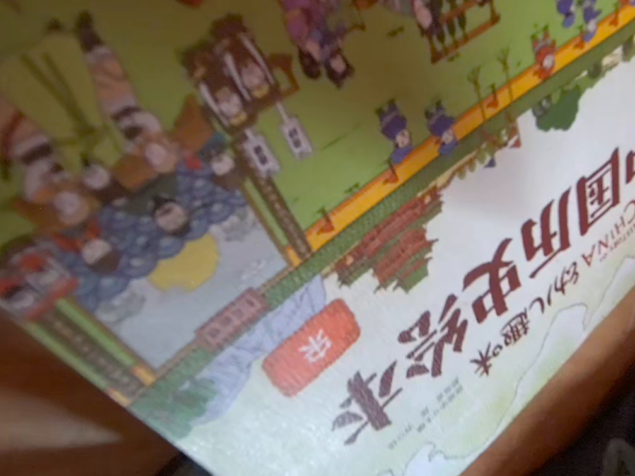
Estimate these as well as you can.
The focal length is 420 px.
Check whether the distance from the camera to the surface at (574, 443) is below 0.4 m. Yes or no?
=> Yes.
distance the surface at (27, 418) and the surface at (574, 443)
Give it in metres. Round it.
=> Approximately 0.21 m.
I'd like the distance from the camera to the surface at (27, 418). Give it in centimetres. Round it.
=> Approximately 9 cm.
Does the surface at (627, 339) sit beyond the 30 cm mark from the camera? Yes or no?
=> No.
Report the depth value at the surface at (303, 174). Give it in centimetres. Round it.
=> Approximately 8 cm.
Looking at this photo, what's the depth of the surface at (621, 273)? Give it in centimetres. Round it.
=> Approximately 15 cm.
